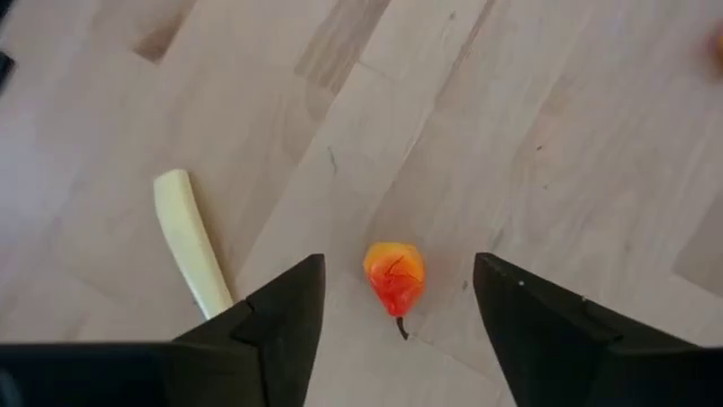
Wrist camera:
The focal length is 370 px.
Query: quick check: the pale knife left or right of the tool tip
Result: Left
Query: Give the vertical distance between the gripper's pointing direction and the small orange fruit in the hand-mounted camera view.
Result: Down: 1.3 inches
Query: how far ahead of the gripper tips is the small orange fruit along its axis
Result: About 1.9 inches
